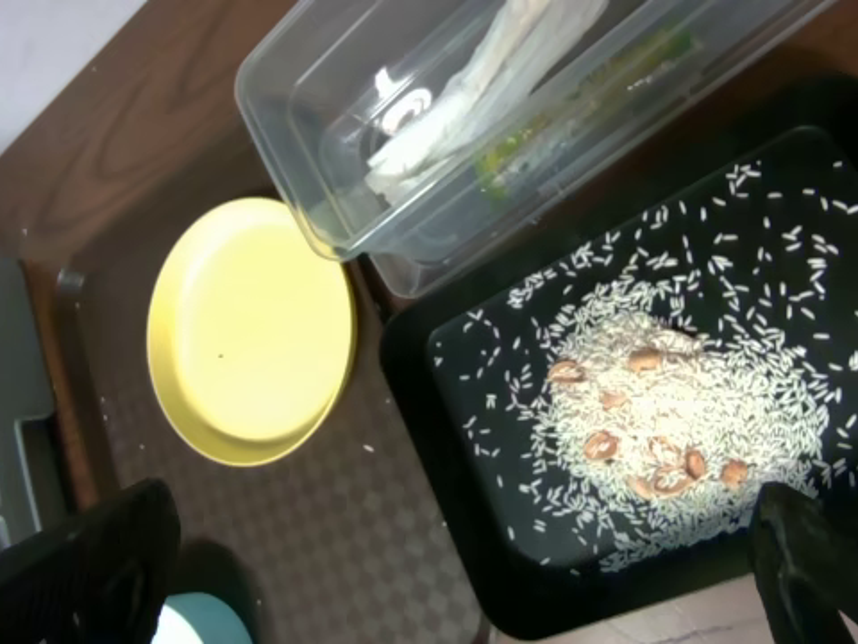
Quick one: lateral offset from the jaws to the black tray seen at (828, 122)? Use cm. No need to be exact. Right: 18 centimetres
The black tray seen at (828, 122) — how far ahead of the fingertips along the approach axis? Use cm. No need to be exact. 22 centimetres
Looking at the wrist feed, should the fingers be moved up or down to point at the black tray seen at (828, 122)? Up
